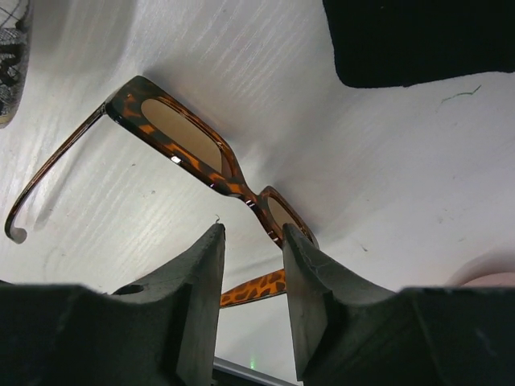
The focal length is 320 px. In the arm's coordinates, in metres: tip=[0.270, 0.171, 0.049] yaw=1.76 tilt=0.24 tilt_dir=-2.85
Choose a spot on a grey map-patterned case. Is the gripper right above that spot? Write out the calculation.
Grey map-patterned case: pixel (14, 44)
Spot straight below the gripper: (255, 182)
Offset right in the picture ≈ -0.071 m
Offset up in the picture ≈ 0.083 m
Picture right, in the arm's axes = (cos(yaw), sin(yaw)) = (cos(1.76), sin(1.76)) = (-0.188, 0.982)
Picture up, in the arm's axes = (-sin(yaw), cos(yaw)) = (-0.982, -0.188)
Move = offset right × picture right + offset up × picture up = -0.071 × (-0.188, 0.982) + 0.083 × (-0.982, -0.188) = (-0.068, -0.085) m
New position = tip + move = (0.270, 0.171) + (-0.068, -0.085) = (0.202, 0.086) m
Distance to move = √((-0.068)² + (-0.085)²) = 0.109 m
Lined up (within 0.02 m)? 0.109 ≥ 0.02, so no
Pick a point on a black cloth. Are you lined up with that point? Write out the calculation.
Black cloth: pixel (390, 43)
Spot straight below the gripper: (255, 182)
Offset right in the picture ≈ 0.051 m
Offset up in the picture ≈ 0.079 m
Picture right, in the arm's axes = (cos(yaw), sin(yaw)) = (cos(1.76), sin(1.76)) = (-0.188, 0.982)
Picture up, in the arm's axes = (-sin(yaw), cos(yaw)) = (-0.982, -0.188)
Move = offset right × picture right + offset up × picture up = 0.051 × (-0.188, 0.982) + 0.079 × (-0.982, -0.188) = (-0.087, 0.035) m
New position = tip + move = (0.270, 0.171) + (-0.087, 0.035) = (0.183, 0.206) m
Distance to move = √((-0.087)² + 0.035²) = 0.094 m
Lined up (within 0.02 m)? 0.094 ≥ 0.02, so no
